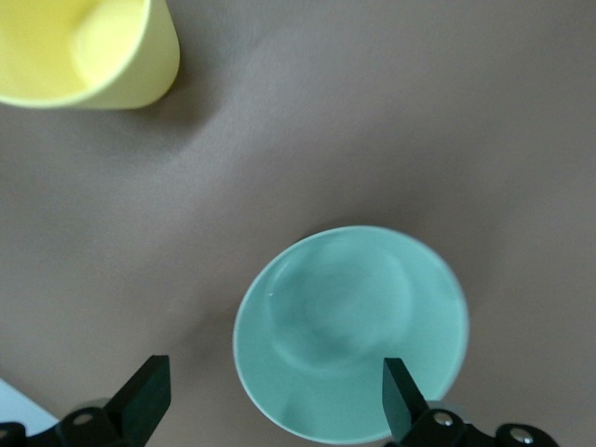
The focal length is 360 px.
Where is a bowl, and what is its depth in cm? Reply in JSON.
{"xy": [349, 330], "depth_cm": 23.2}
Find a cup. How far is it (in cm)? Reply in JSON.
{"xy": [89, 50], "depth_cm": 18.3}
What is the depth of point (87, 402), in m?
0.224
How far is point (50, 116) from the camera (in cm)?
19.2
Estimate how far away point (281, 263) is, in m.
0.216
